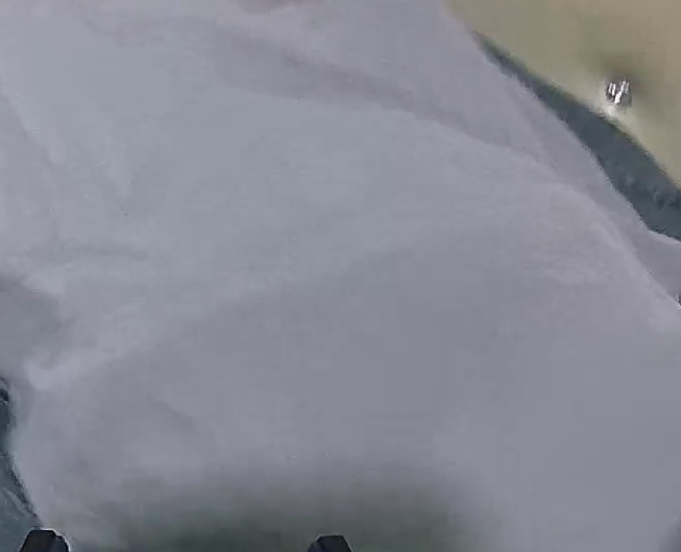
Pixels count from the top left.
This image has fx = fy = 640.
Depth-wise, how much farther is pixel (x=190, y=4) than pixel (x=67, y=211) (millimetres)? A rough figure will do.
73 mm.
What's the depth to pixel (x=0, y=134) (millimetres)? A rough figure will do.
185 mm.
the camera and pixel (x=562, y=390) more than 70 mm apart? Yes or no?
Yes.
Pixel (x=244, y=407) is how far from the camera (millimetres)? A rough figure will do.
142 mm.
